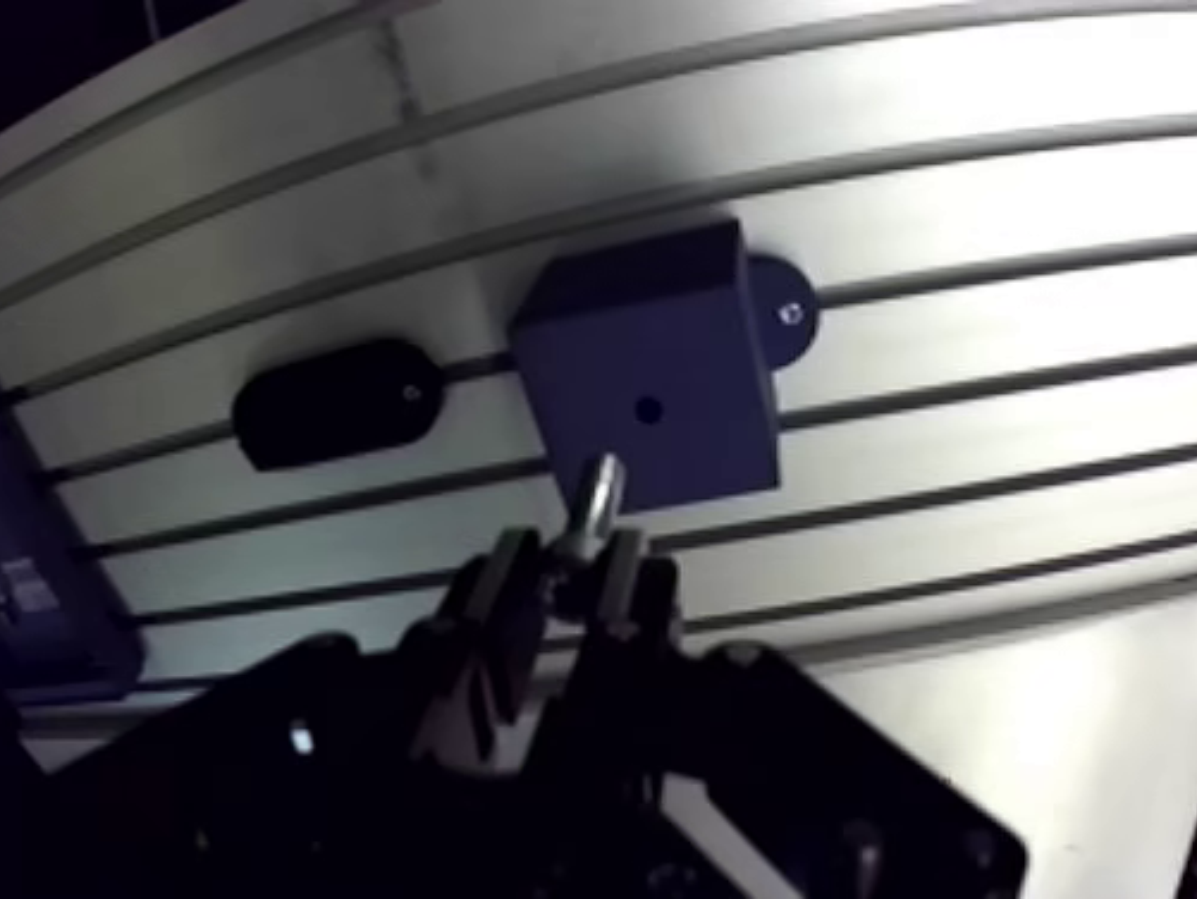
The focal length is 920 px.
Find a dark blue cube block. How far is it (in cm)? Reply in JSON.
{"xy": [639, 357], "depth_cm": 28.4}
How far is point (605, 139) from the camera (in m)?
0.31
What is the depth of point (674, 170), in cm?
32.0
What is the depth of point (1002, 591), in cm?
42.5
